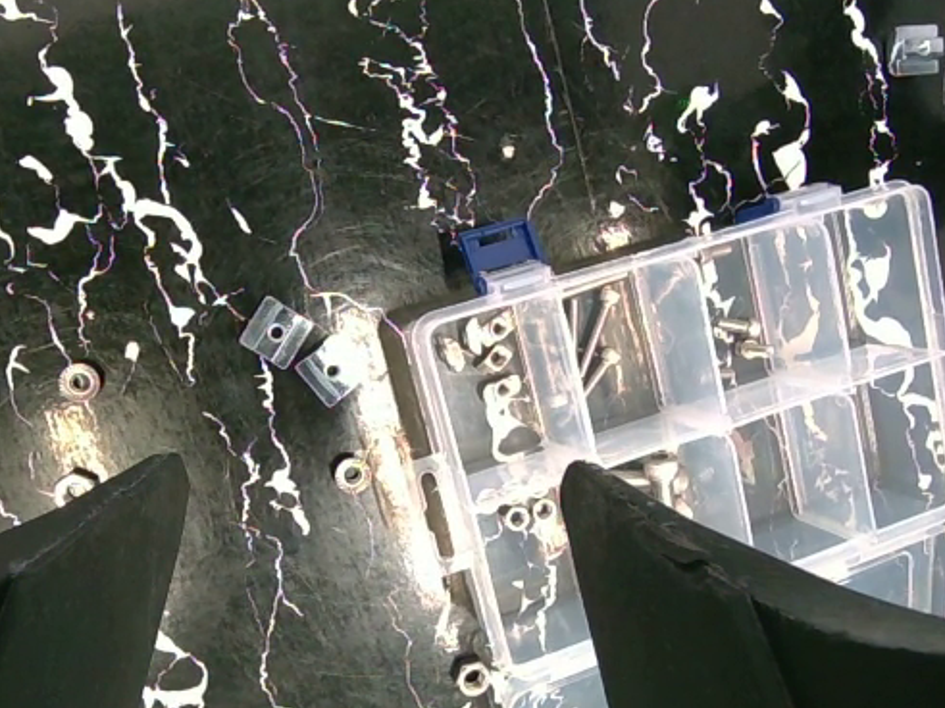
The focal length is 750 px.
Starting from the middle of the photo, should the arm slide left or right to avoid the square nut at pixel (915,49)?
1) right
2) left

2

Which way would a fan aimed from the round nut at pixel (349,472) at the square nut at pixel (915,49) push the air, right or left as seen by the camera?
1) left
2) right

2

